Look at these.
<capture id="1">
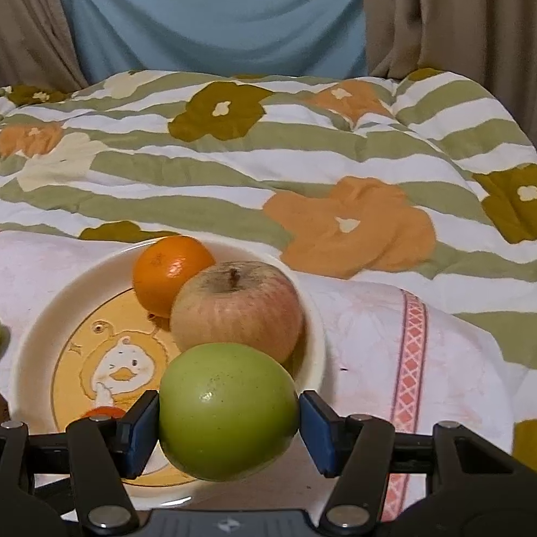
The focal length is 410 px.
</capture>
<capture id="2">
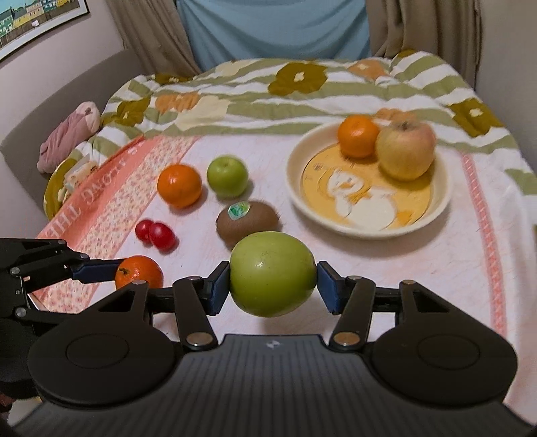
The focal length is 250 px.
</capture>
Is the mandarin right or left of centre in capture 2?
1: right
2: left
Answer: 1
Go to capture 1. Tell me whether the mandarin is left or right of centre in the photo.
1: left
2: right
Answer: 1
